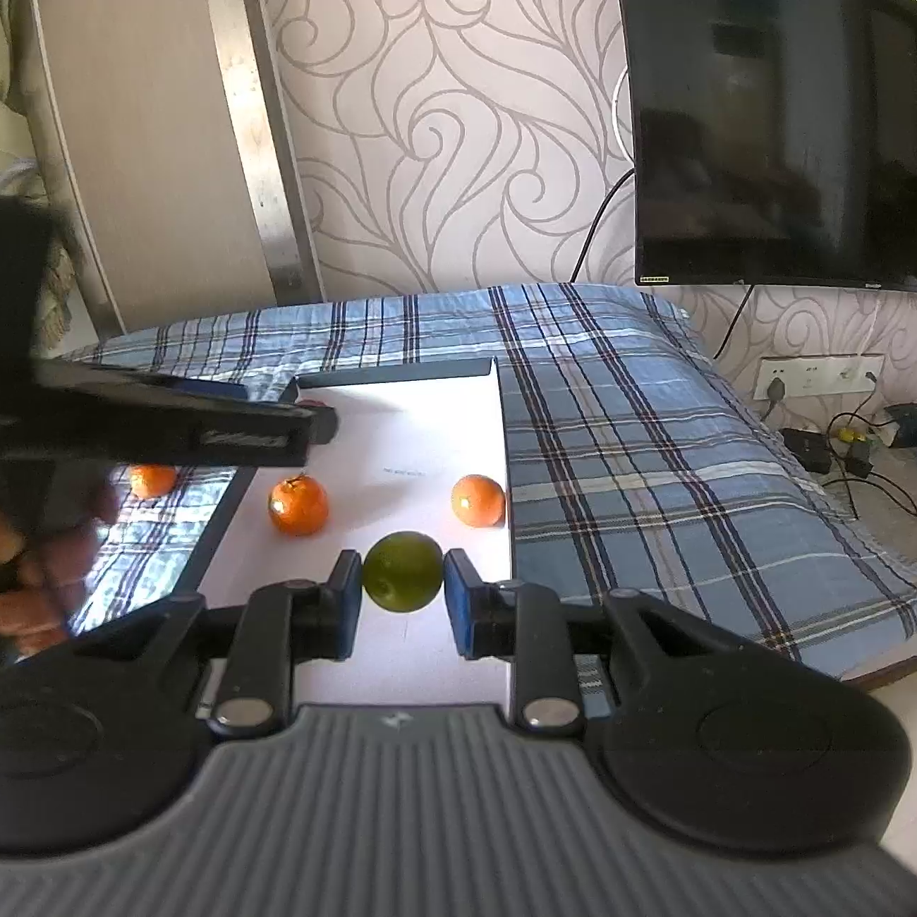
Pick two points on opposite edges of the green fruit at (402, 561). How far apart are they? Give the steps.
True size ≈ 2.4 cm
Edge pixels: (402, 531), (402, 613)
Size in the image = 613 - 531 = 82 px
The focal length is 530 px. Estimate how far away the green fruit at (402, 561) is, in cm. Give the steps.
Distance from the camera = focal length * true size / size in the image = 530 * 2.4 / 82 = 15.5 cm
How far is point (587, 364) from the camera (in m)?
0.460
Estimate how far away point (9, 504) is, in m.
0.128
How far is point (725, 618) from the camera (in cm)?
22.3
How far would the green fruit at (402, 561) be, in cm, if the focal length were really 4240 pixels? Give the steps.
Distance from the camera = focal length * true size / size in the image = 4240 * 2.4 / 82 = 124.1 cm
